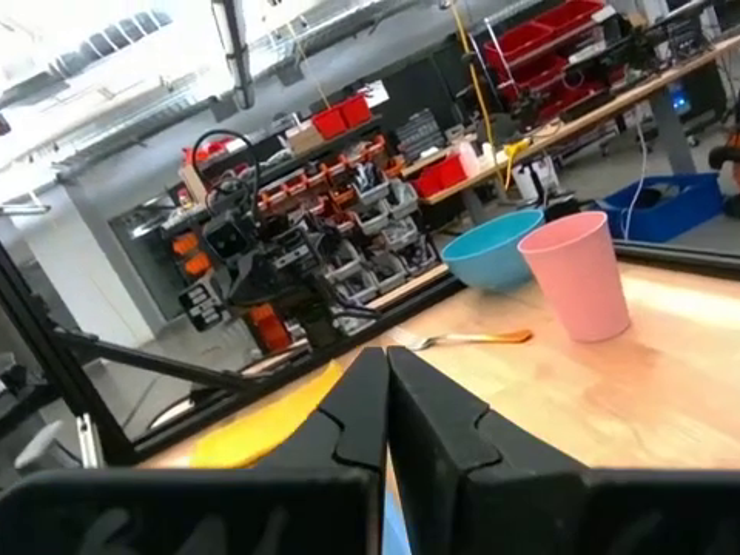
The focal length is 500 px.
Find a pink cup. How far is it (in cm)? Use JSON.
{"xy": [569, 255], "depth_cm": 43.9}
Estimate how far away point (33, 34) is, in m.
3.497
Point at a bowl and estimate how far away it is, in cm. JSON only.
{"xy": [483, 259], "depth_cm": 65.5}
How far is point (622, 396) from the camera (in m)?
0.383
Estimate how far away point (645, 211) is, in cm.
251.9
